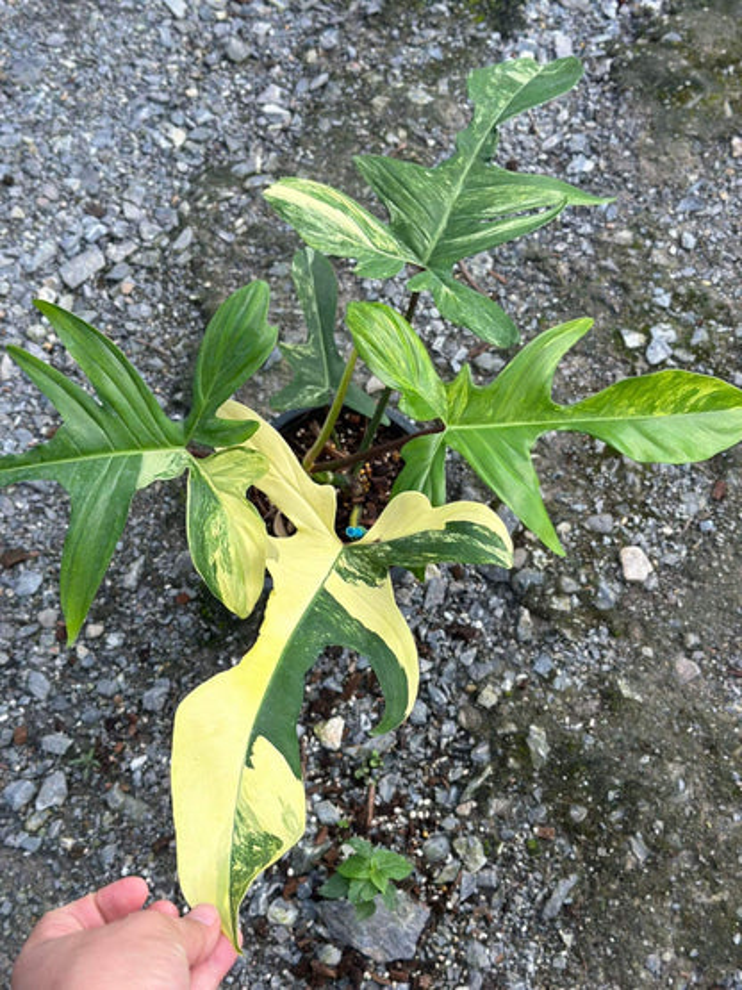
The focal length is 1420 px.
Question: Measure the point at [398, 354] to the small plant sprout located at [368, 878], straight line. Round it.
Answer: approx. 30 centimetres

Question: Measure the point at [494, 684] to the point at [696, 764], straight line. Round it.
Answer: approx. 13 centimetres

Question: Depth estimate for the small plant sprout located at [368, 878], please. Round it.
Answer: approx. 78 centimetres

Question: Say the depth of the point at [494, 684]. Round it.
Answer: approx. 87 centimetres

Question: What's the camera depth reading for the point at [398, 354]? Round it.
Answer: approx. 66 centimetres

